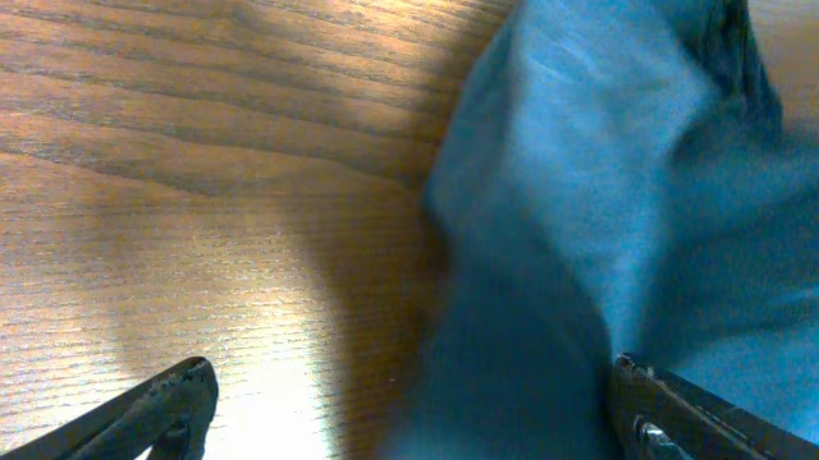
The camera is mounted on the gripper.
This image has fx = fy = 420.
The blue cloth at pixel (x=586, y=83) lies roughly 0.167 m from the fingertips.
